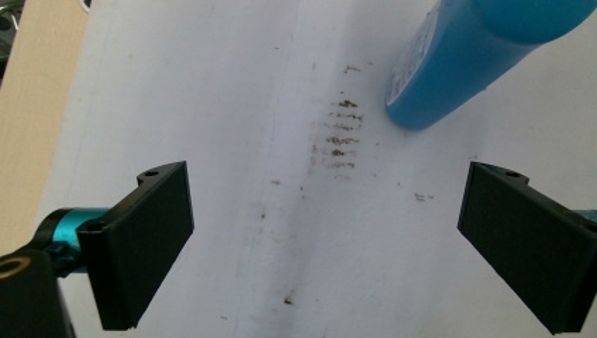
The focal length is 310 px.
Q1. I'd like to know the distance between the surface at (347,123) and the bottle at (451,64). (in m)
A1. approximately 0.124 meters

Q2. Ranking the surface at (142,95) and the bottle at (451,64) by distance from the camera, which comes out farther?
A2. the surface at (142,95)

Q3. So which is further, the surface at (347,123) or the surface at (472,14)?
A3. the surface at (347,123)

